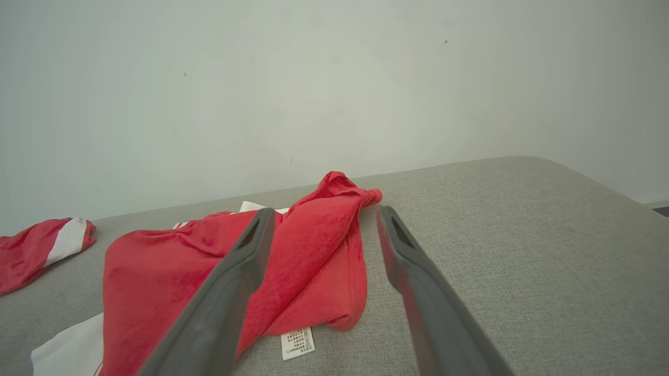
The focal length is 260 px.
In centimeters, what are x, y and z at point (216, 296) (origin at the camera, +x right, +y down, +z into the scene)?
(-3.3, 2.4, 6.9)

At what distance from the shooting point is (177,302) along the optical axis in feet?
0.780

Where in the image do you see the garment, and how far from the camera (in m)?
(173,269), 0.258 m

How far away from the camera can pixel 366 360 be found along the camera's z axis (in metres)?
0.189

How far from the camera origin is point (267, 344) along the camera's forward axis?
212 mm

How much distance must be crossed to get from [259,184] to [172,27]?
0.390 meters

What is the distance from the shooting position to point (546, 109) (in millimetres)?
575

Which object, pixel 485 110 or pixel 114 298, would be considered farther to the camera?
pixel 485 110

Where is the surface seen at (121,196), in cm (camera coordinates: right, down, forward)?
(-62.6, -3.4, 73.1)

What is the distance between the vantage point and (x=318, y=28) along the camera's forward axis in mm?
528

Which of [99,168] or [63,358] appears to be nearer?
[63,358]

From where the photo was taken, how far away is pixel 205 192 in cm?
71.3

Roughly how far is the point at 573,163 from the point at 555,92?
0.194 metres

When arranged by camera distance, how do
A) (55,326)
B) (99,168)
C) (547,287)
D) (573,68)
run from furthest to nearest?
(99,168) → (573,68) → (55,326) → (547,287)

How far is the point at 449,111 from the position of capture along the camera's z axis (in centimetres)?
58.9

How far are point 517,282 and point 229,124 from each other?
64.3cm

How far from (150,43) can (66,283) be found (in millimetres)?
522

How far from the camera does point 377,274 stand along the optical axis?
0.253m
